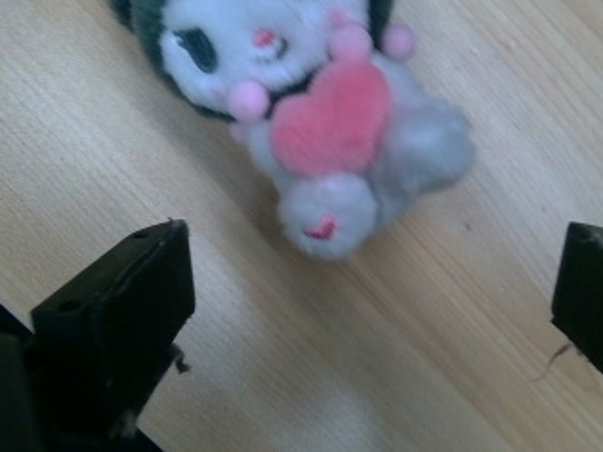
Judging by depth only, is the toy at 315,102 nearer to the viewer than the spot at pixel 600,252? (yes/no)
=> no
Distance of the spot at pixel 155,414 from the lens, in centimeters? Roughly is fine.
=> 15 cm
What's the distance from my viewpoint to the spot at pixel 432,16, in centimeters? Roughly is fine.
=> 14 cm
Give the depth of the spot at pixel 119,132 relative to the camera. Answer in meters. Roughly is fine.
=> 0.14 m
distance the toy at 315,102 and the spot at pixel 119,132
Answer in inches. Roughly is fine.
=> 3 in
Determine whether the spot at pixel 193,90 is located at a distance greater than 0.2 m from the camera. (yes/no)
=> no
